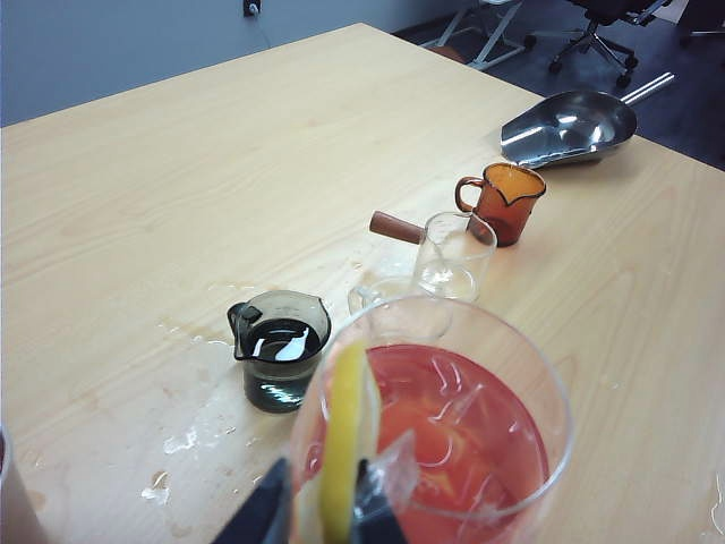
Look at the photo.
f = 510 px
From the hand camera, give the lemon slice's vertical offset from the gripper centerline. (Unit: meters) Just the number. Positive means up.

0.013

How far across, left or right, is the lemon slice from the jaws? (Unit: meters) Just the number. Use signs: + is right.

0.006

